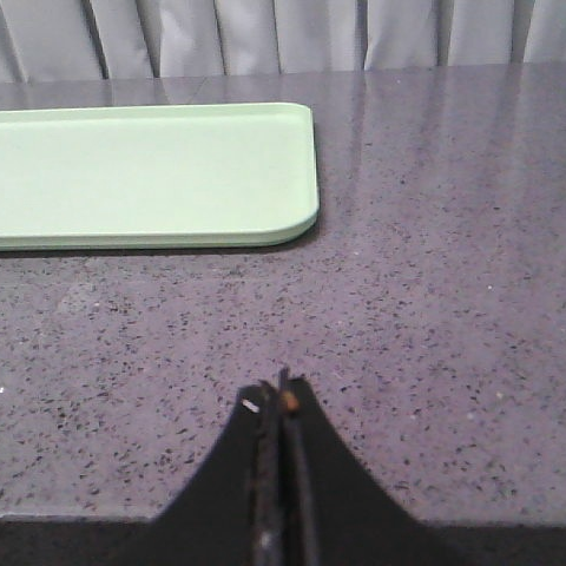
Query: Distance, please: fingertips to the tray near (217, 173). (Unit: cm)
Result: 32.0 cm from the fingertips.
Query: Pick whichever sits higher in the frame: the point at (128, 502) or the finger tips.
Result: The finger tips are higher in the frame.
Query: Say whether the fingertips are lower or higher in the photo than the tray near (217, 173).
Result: In the photo, the fingertips appear lower than the tray near (217, 173).
